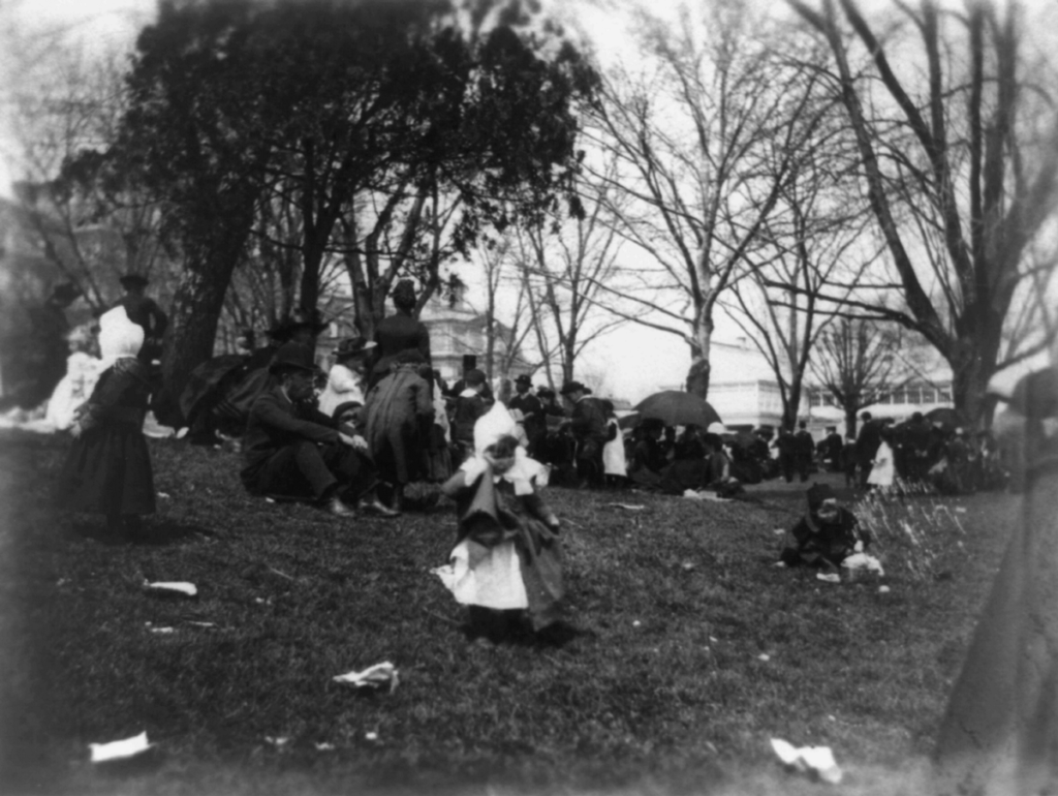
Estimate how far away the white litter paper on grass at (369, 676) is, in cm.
534.0
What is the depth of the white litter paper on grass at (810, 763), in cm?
484.0
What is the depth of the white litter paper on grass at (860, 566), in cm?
960.9
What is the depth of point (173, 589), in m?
6.445
